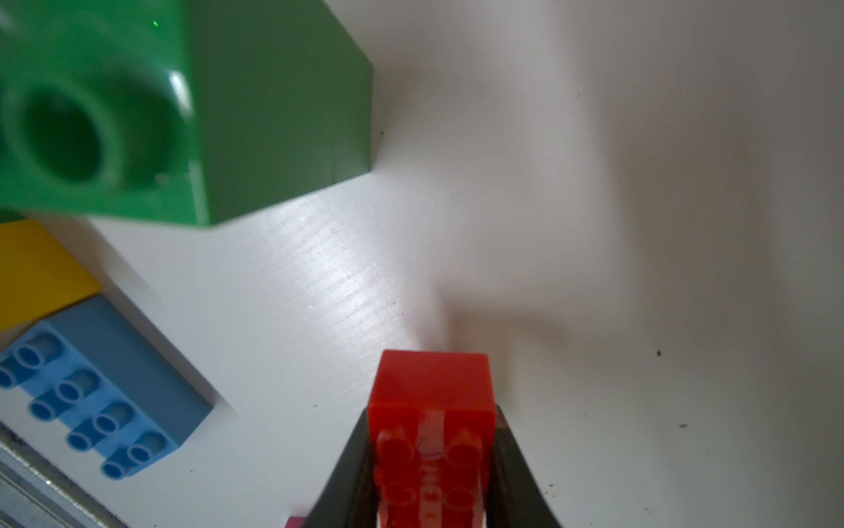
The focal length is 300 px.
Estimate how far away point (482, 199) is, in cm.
10.5
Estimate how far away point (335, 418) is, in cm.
13.6
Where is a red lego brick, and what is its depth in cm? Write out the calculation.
Location: (432, 400)
Edge pixels: (371, 439), (492, 439)
Span in the image = 492 - 371 = 121 px
Real span ≈ 3.1 cm
Distance from the camera = focal length * real span / span in the image = 300 * 3.1 / 121 = 7.7 cm
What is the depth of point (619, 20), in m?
0.089
